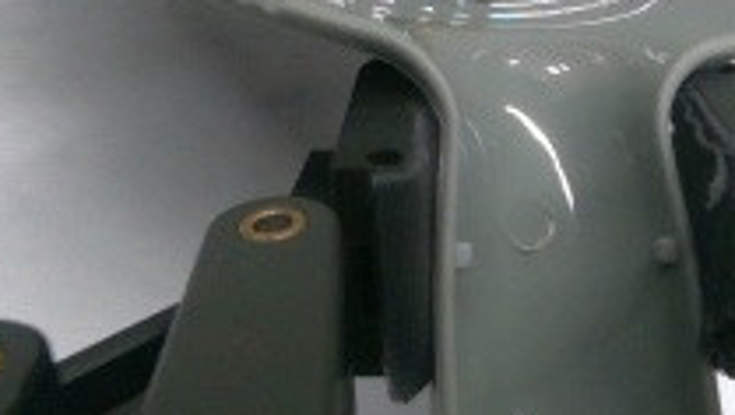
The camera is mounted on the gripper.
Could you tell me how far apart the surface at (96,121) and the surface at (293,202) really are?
64 mm.
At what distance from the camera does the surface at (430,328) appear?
83 mm.
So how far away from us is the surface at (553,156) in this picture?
88 mm.
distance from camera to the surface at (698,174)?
82 mm.
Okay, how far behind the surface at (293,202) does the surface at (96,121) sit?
52 mm.
